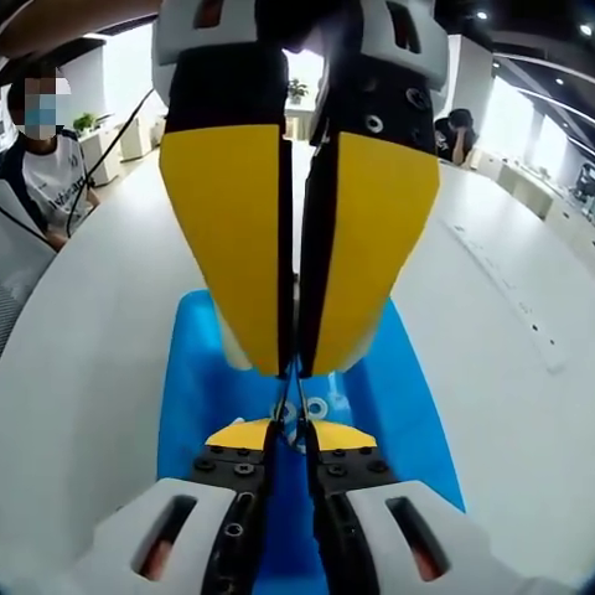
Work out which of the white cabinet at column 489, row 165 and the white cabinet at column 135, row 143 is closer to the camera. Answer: Between the white cabinet at column 489, row 165 and the white cabinet at column 135, row 143, the lens is nearest to the white cabinet at column 489, row 165.
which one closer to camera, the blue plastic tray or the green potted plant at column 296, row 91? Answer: Of the blue plastic tray and the green potted plant at column 296, row 91, the camera is closer to the blue plastic tray.
